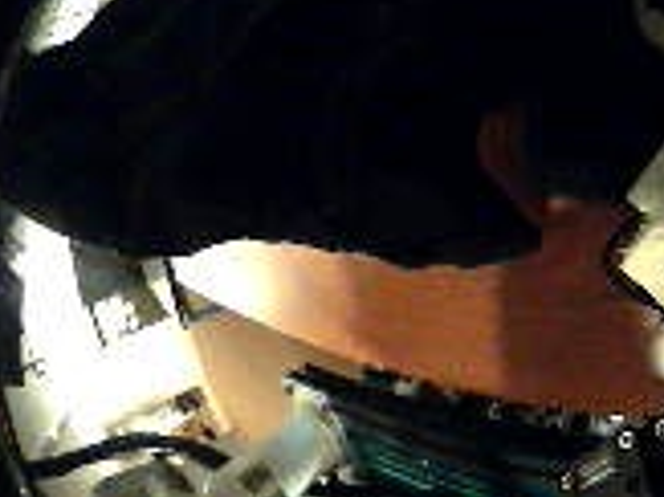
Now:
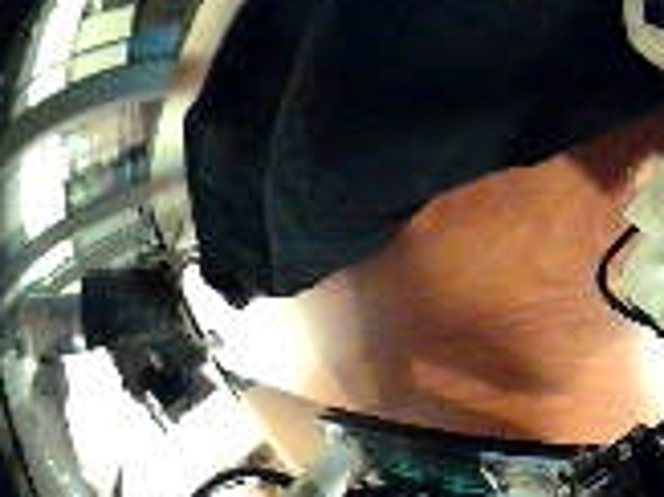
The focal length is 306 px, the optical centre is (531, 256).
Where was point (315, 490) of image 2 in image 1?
[266, 475]
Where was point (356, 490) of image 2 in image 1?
[321, 487]
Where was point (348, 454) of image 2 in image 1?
[320, 432]
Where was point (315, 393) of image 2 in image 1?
[322, 331]
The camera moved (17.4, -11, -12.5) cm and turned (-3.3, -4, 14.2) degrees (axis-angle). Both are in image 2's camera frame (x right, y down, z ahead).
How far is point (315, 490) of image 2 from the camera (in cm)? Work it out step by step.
Match in image 1: (266, 475)
Lens distortion: too large to triangulate
Depth ≈ 41.5 cm
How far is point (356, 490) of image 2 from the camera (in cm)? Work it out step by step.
Match in image 1: (321, 487)
Lens distortion: too large to triangulate
Depth ≈ 51.1 cm
